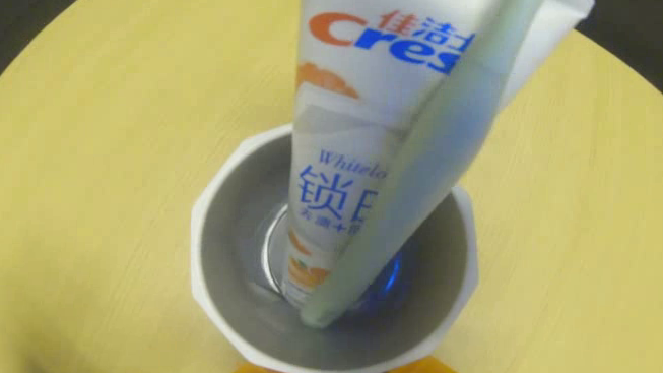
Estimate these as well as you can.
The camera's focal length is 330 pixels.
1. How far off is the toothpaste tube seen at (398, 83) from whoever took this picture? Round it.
The depth is 2 inches.
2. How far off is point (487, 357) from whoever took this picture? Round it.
The depth is 6 inches.
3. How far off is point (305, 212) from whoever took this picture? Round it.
The depth is 3 inches.
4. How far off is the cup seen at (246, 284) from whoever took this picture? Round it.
The depth is 4 inches.
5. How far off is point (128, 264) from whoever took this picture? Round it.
The depth is 7 inches.
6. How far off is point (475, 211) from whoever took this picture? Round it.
The depth is 7 inches.
